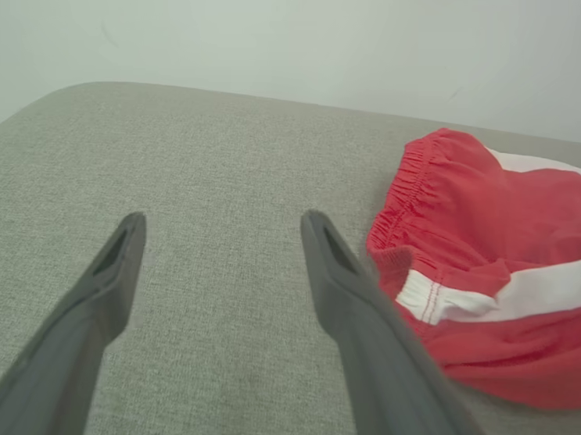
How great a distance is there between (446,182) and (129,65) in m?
0.560

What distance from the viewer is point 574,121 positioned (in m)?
0.695

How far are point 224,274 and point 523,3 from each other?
0.621m

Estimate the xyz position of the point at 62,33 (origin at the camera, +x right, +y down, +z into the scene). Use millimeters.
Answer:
(-382, -314, 573)

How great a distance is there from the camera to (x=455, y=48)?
0.625 meters

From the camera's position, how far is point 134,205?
0.850ft

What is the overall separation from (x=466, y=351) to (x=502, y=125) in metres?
0.606

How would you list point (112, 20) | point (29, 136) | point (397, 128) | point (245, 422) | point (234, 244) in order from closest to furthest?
1. point (245, 422)
2. point (234, 244)
3. point (29, 136)
4. point (397, 128)
5. point (112, 20)

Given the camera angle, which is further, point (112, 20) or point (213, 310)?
point (112, 20)

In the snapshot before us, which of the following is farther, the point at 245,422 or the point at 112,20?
the point at 112,20

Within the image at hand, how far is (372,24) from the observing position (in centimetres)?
59.8

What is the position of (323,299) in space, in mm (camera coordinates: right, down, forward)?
(7, 19, 93)

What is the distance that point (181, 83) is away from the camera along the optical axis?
2.071 feet

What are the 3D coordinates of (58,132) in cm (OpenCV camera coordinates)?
(-22.5, -8.4, 33.5)

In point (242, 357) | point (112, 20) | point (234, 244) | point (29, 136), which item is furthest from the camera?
point (112, 20)

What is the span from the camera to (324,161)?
34.6 cm

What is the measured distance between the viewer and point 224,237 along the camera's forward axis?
0.252 metres

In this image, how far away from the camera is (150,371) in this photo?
180 mm

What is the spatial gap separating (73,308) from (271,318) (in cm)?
15.5

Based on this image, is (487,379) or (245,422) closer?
(245,422)

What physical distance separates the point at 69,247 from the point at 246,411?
0.146m

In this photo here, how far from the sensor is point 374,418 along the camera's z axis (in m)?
0.069

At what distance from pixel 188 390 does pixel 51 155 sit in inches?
9.59
